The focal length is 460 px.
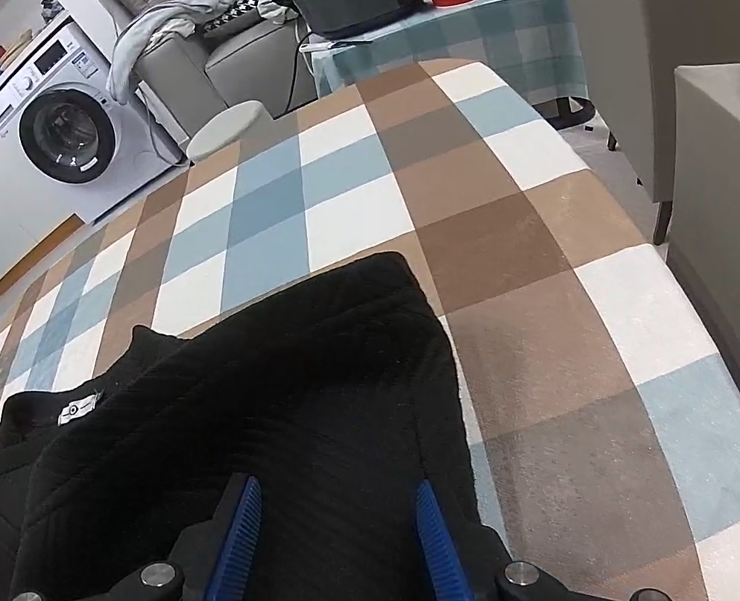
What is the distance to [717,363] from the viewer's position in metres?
0.152

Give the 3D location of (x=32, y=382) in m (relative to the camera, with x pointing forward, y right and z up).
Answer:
(0.377, -0.352, -0.072)

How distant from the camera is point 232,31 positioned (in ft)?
5.238

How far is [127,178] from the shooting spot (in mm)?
2038

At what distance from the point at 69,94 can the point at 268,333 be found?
2.139 m

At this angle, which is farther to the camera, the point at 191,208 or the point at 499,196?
the point at 191,208

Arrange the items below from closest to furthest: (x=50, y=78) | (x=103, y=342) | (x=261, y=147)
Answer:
1. (x=103, y=342)
2. (x=261, y=147)
3. (x=50, y=78)

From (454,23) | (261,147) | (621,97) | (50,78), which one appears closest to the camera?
(261,147)

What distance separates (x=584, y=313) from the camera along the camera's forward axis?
0.635 feet

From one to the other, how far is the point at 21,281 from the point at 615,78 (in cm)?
319.2

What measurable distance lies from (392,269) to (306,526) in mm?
101

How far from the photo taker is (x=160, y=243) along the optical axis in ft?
1.363

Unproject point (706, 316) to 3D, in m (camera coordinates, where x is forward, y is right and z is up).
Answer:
(0.257, 0.235, 0.000)

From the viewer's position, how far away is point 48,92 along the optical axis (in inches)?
60.59

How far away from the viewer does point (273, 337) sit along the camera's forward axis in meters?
0.167

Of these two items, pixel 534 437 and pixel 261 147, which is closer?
pixel 534 437

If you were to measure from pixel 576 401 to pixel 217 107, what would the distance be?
184.3 cm

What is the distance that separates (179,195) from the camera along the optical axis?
0.472 m

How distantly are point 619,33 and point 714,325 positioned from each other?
54.5 centimetres

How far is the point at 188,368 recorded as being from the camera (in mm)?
156

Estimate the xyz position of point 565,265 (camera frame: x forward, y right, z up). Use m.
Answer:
(0.214, 0.098, 0.020)

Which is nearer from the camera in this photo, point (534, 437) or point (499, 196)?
point (534, 437)

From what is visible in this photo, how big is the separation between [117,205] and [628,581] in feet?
8.442
